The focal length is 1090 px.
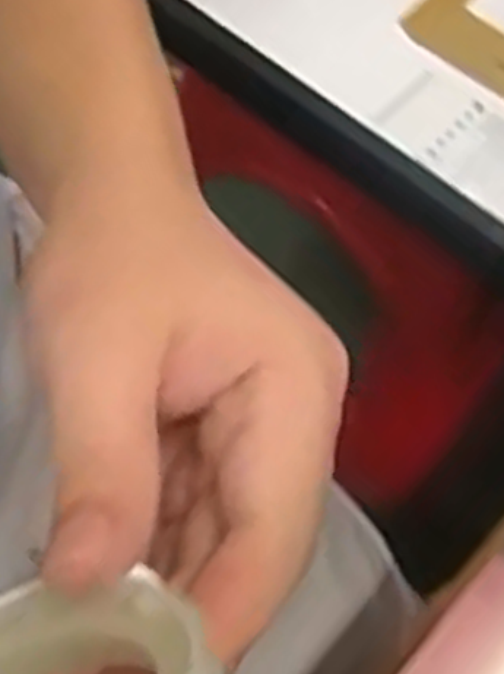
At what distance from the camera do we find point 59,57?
31.7 centimetres

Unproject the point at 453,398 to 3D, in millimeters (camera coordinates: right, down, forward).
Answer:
(123, 37, 684)

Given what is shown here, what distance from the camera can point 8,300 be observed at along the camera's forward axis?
0.501 metres

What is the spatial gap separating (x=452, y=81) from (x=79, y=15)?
441mm

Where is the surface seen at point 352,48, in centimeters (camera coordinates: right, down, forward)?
(7.1, -20.1, 75.4)

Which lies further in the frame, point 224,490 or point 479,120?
point 479,120

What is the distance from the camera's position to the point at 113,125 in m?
0.300

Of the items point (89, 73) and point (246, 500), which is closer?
point (246, 500)

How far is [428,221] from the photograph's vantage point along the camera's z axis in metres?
0.663

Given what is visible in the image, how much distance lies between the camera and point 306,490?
0.241 meters

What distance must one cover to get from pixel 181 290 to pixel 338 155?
0.436 meters

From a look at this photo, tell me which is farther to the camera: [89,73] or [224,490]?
[89,73]

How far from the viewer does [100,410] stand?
24.6cm

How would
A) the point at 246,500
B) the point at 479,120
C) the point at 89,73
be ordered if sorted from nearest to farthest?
the point at 246,500
the point at 89,73
the point at 479,120

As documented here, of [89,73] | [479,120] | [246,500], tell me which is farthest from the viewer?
[479,120]

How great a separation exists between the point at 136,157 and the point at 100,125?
1.5 centimetres

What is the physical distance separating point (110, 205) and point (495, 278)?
1.348 feet

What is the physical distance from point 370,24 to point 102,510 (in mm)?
605

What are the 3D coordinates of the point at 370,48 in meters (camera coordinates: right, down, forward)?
(0.082, -0.200, 0.749)

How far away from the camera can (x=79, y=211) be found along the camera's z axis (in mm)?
279

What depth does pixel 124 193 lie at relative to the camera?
285 mm

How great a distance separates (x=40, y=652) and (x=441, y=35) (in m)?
0.611

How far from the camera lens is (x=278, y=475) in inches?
9.39
